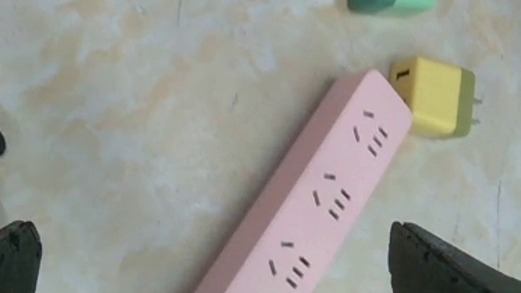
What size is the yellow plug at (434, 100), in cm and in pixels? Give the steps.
Real size ~ 4.4 cm
Opposite edges: (434, 60), (434, 137)
Size in pixels = 137 - 60 = 77 px
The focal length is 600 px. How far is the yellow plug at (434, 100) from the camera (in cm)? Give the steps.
Distance = focal length * real size / size in pixels = 600 * 4.4 / 77 = 34.3 cm
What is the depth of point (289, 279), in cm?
29.7
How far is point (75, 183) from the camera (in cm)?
28.7
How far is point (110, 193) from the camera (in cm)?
29.3
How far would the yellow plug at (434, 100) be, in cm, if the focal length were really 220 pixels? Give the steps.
Distance = focal length * real size / size in pixels = 220 * 4.4 / 77 = 12.6 cm
